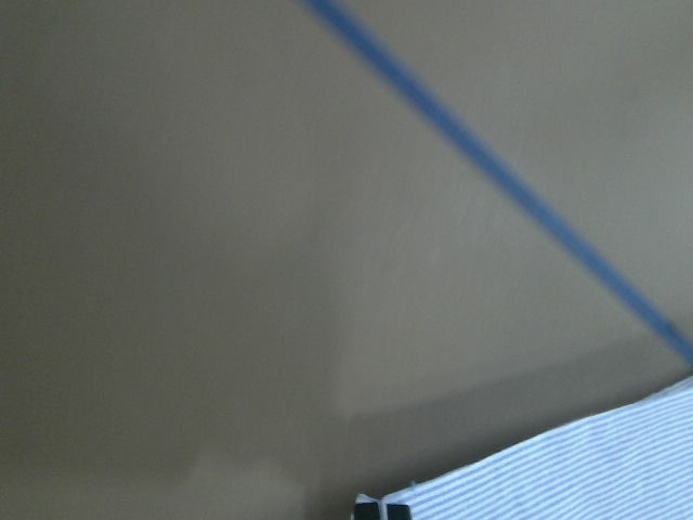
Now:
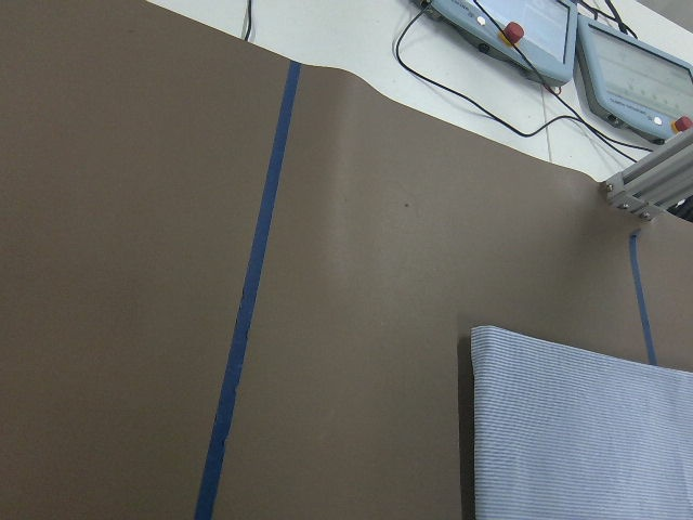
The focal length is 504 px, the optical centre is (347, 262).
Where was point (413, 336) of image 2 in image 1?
out of view
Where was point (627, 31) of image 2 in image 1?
out of view
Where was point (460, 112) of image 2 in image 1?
out of view
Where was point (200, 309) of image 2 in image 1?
out of view
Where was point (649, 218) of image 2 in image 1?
out of view
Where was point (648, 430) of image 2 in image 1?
out of view
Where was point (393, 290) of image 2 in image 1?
out of view
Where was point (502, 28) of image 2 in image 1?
out of view
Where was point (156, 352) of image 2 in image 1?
out of view
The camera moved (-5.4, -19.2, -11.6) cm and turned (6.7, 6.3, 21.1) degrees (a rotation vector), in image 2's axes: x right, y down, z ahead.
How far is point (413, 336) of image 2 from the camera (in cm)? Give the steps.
In image 1: out of view, so can't triangulate
Depth by eye ≈ 39.2 cm
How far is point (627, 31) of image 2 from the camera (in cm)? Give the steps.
In image 1: out of view, so can't triangulate
Depth by eye ≈ 97.9 cm
